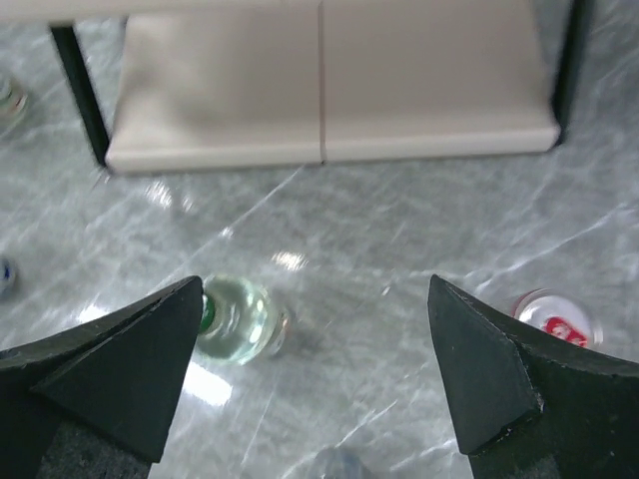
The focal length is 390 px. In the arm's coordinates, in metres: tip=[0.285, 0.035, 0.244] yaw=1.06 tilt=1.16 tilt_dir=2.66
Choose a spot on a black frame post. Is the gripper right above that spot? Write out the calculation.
Black frame post: at (65, 39)
Where the gripper would land: (343, 326)
Gap right in the picture ≈ -0.252 m
Gap up in the picture ≈ 0.255 m
Picture right, in the arm's axes = (cos(yaw), sin(yaw)) = (cos(1.06), sin(1.06)) = (0.489, 0.872)
Picture up, in the arm's axes = (-sin(yaw), cos(yaw)) = (-0.872, 0.489)
Move = gap right · picture right + gap up · picture up = -0.252 · (0.489, 0.872) + 0.255 · (-0.872, 0.489) = (-0.346, -0.095) m
New position = tip + move = (0.285, 0.035) + (-0.346, -0.095) = (-0.061, -0.060) m
Length of the move = √((-0.346)² + (-0.095)²) = 0.359 m
Lined up (within 0.02 m)? 0.359 ≥ 0.02, so no
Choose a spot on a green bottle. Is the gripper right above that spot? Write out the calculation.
Green bottle: at (245, 323)
Where the gripper would land: (343, 326)
Gap right in the picture ≈ -0.055 m
Gap up in the picture ≈ -0.007 m
Picture right, in the arm's axes = (cos(yaw), sin(yaw)) = (cos(1.06), sin(1.06)) = (0.489, 0.872)
Picture up, in the arm's axes = (-sin(yaw), cos(yaw)) = (-0.872, 0.489)
Move = gap right · picture right + gap up · picture up = -0.055 · (0.489, 0.872) + (-0.007) · (-0.872, 0.489) = (-0.021, -0.051) m
New position = tip + move = (0.285, 0.035) + (-0.021, -0.051) = (0.264, -0.016) m
Length of the move = √((-0.021)² + (-0.051)²) = 0.055 m
Lined up (within 0.02 m)? 0.055 ≥ 0.02, so no
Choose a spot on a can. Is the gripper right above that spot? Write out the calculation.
Can: at (551, 311)
Where the gripper would land: (343, 326)
Gap right in the picture ≈ 0.180 m
Gap up in the picture ≈ 0.009 m
Picture right, in the arm's axes = (cos(yaw), sin(yaw)) = (cos(1.06), sin(1.06)) = (0.489, 0.872)
Picture up, in the arm's axes = (-sin(yaw), cos(yaw)) = (-0.872, 0.489)
Move = gap right · picture right + gap up · picture up = 0.180 · (0.489, 0.872) + 0.009 · (-0.872, 0.489) = (0.080, 0.161) m
New position = tip + move = (0.285, 0.035) + (0.080, 0.161) = (0.365, 0.196) m
Length of the move = √(0.080² + 0.161²) = 0.180 m
Lined up (within 0.02 m)? 0.180 ≥ 0.02, so no
